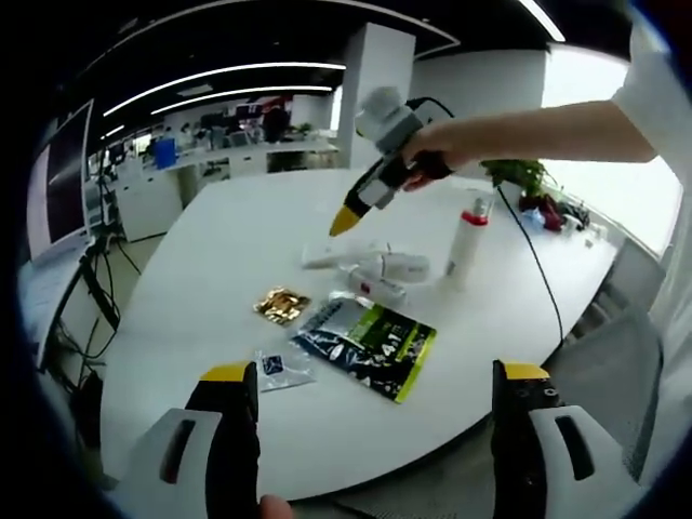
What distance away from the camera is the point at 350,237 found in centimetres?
49.3

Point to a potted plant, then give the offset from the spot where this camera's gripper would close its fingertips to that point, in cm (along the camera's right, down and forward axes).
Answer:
(519,173), offset (63.8, -44.5, 63.3)

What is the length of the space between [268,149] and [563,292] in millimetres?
2591

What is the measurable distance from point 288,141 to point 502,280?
152.91 inches

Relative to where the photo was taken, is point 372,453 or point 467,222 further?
point 467,222

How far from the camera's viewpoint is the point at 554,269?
0.48 meters

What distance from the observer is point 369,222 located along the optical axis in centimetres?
57.1

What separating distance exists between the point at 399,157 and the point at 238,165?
7.450 ft

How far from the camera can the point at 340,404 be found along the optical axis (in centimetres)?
19.9

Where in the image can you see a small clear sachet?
[283,368]

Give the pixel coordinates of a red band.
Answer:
(474,220)

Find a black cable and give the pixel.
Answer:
[536, 260]

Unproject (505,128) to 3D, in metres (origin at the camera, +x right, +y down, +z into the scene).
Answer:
(0.141, -0.144, 0.174)

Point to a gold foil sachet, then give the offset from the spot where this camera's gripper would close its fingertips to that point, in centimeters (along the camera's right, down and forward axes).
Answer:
(281, 305), offset (-12.2, 0.4, 18.2)

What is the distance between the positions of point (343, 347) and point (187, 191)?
327.3 centimetres

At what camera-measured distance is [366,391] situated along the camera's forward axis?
0.21 metres

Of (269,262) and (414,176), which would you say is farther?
(269,262)

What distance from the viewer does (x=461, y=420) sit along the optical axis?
0.19 meters

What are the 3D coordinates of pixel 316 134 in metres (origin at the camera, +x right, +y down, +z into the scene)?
(-1.169, -2.923, 4.367)

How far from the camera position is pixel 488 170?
2.969 feet

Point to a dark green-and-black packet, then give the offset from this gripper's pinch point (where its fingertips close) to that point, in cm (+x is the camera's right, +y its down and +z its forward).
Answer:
[368, 344], offset (0.1, 4.2, 14.0)

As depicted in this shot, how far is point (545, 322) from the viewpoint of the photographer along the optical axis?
313 mm

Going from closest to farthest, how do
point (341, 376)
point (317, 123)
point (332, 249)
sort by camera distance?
1. point (341, 376)
2. point (332, 249)
3. point (317, 123)
